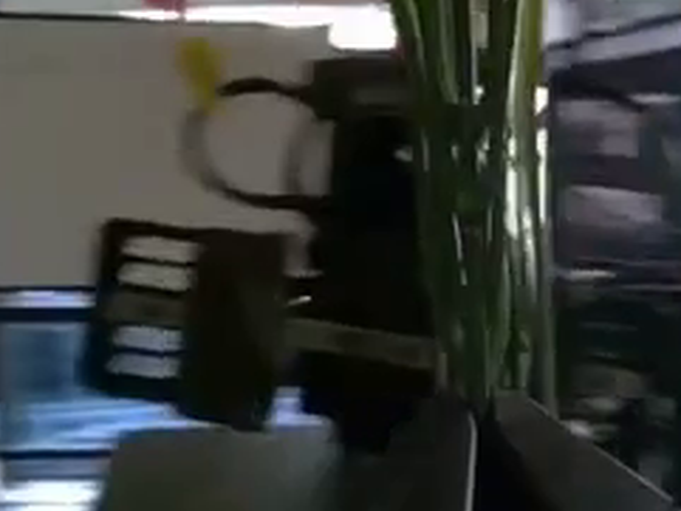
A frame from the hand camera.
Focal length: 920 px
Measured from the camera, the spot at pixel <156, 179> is three hundred four centimetres away.
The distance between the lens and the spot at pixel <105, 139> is three hundred three centimetres.
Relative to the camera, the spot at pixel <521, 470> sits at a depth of eight centimetres.
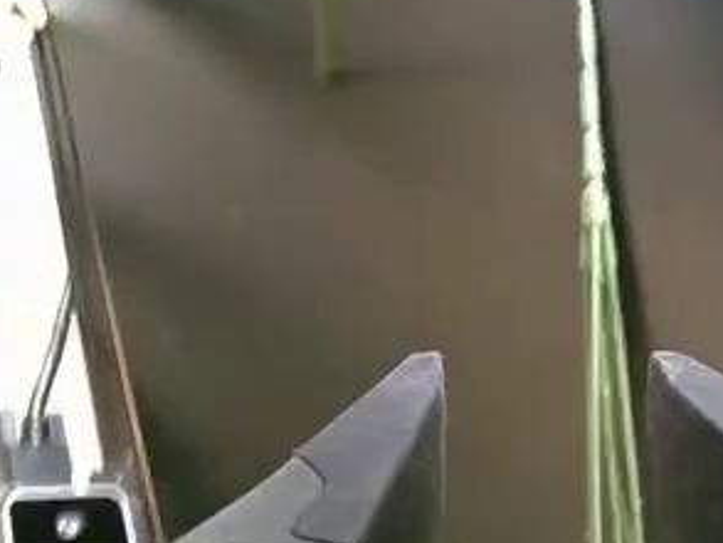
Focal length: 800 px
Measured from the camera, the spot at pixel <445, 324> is twenty-five centimetres away.
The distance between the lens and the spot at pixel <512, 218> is twenty-four centimetres.
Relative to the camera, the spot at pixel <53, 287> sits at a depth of forty centimetres.
